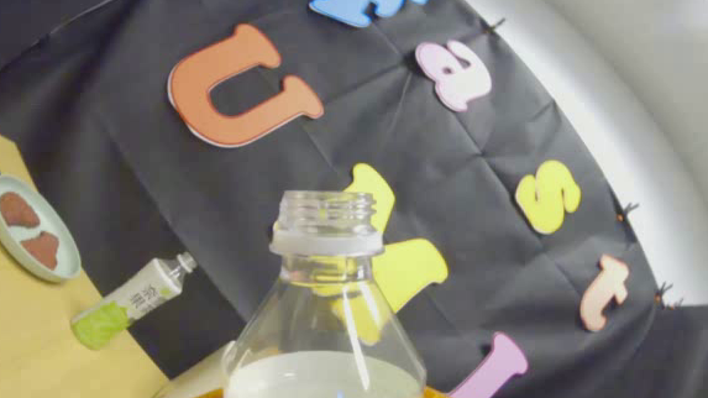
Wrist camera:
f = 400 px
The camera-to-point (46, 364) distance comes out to 304 mm.
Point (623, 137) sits 1260 mm from the camera.
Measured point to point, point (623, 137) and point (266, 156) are 1319 mm apart.
